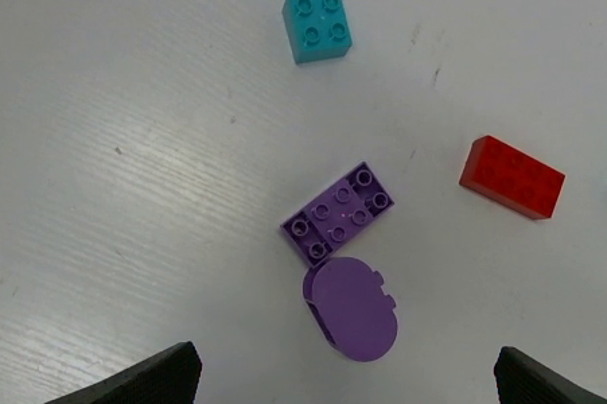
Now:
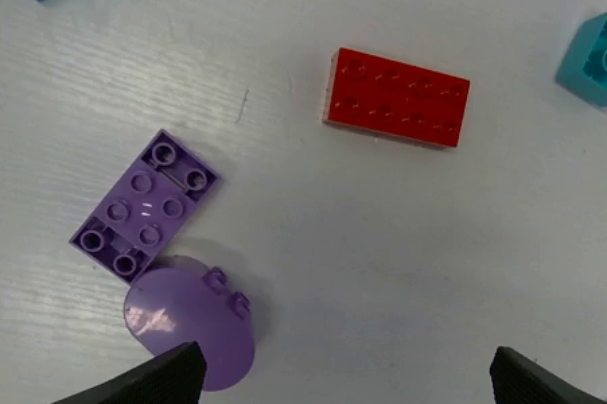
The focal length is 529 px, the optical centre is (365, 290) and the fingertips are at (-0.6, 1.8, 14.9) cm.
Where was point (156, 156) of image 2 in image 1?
[359, 178]
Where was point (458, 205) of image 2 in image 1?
[538, 262]
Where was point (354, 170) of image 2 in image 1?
[474, 221]
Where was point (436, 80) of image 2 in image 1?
[544, 169]
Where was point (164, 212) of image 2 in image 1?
[352, 219]
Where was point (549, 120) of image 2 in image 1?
out of view
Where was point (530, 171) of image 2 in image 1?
[590, 249]
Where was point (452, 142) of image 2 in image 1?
[548, 213]
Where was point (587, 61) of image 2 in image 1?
out of view
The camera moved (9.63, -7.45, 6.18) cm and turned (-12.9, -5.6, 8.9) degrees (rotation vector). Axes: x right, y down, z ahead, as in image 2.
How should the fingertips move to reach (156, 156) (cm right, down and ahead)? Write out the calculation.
In image 1: (359, 178)
Lens distortion: small
Corrected for the turn = (359, 178) rotated by (12.9, 5.6, -8.9) degrees = (384, 43)
Parallax in x = 384 - 156 = 228 px
Pixels from centre = 384 - 365 = 19 px
Depth = (focal length × move right - pixels from centre × move ahead) / parallax = (529 × 9.63 - 19 × 6.18) / 228 = (5094.27 - 117.42) / 228 = 4976.85 / 228 = 21.8 cm
Right of the camera = (x - centre x) × depth / focal length = (156 - 365) × 21.8 / 529 = -8.6 cm
Down from the camera = (y - centre y) × depth / focal length = (156 - 290) × 21.8 / 529 = -5.5 cm
Offset = (right, down, depth) - fingertips = (-8.6, -5.5, 21.8) - (-0.6, 1.8, 14.9) = (-8.0, -7.3, 6.9) cm
Between the fingers? no
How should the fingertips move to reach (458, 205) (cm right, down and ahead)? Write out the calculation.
In image 1: (538, 262)
Lens distortion: small
Corrected for the turn = (538, 262) rotated by (12.9, 5.6, -8.9) degrees = (590, 102)
Parallax in x = 590 - 458 = 132 px
Pixels from centre = 590 - 365 = 225 px
Depth = (focal length × move right - pixels from centre × move ahead) / parallax = (529 × 9.63 - 225 × 6.18) / 132 = (5094.27 - 1390.5) / 132 = 3703.77 / 132 = 28.1 cm
Right of the camera = (x - centre x) × depth / focal length = (458 - 365) × 28.1 / 529 = 4.9 cm
Down from the camera = (y - centre y) × depth / focal length = (205 - 290) × 28.1 / 529 = -4.5 cm
Offset = (right, down, depth) - fingertips = (4.9, -4.5, 28.1) - (-0.6, 1.8, 14.9) = (5.5, -6.3, 13.2) cm
Between the fingers? no
